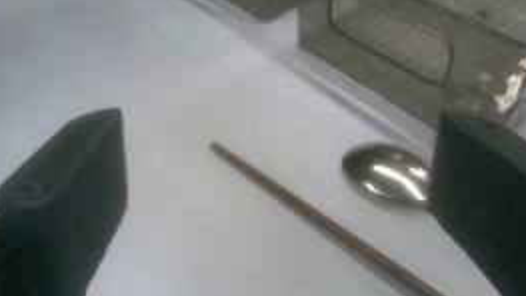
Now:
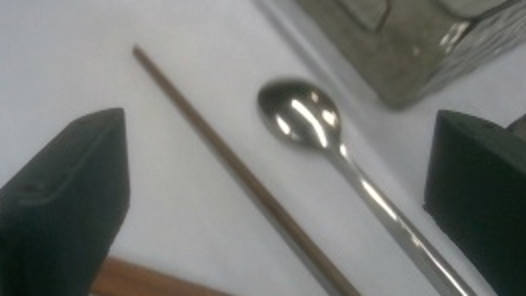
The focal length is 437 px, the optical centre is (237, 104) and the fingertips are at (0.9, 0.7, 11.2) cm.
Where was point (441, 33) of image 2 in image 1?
[509, 68]
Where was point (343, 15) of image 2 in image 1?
[403, 75]
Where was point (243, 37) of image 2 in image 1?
[310, 115]
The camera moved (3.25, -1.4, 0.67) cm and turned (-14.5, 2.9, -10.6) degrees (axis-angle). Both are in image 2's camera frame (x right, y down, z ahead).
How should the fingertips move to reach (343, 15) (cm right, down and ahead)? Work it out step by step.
Match in image 1: (403, 75)
Lens distortion: small
Without the rotation = (403, 75) rotated by (14.5, -2.9, 10.6) degrees = (397, -8)
Parallax in x = 397 - 343 = 54 px
Pixels from centre = 397 - 237 = 160 px
Depth = (focal length × move right - pixels from centre × move ahead) / parallax = (437 × 3.25 - 160 × 0.67) / 54 = (1420.25 - 107.2) / 54 = 1313.05 / 54 = 24.3 cm
Right of the camera = (x - centre x) × depth / focal length = (343 - 237) × 24.3 / 437 = 5.9 cm
Down from the camera = (y - centre y) × depth / focal length = (15 - 104) × 24.3 / 437 = -4.9 cm
Offset = (right, down, depth) - fingertips = (5.9, -4.9, 24.3) - (0.9, 0.7, 11.2) = (5.0, -5.6, 13.1) cm
Between the fingers? no
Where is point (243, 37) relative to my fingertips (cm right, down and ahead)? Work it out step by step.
Match in image 1: (310, 115)
Lens distortion: small
Without the rotation = (310, 115) rotated by (14.5, -2.9, 10.6) degrees = (296, 15)
Parallax in x = 296 - 243 = 53 px
Pixels from centre = 296 - 237 = 59 px
Depth = (focal length × move right - pixels from centre × move ahead) / parallax = (437 × 3.25 - 59 × 0.67) / 53 = (1420.25 - 39.53) / 53 = 1380.72 / 53 = 26.1 cm
Right of the camera = (x - centre x) × depth / focal length = (243 - 237) × 26.1 / 437 = 0.4 cm
Down from the camera = (y - centre y) × depth / focal length = (37 - 104) × 26.1 / 437 = -4.0 cm
Offset = (right, down, depth) - fingertips = (0.4, -4.0, 26.1) - (0.9, 0.7, 11.2) = (-0.5, -4.7, 14.9) cm
Between the fingers? no
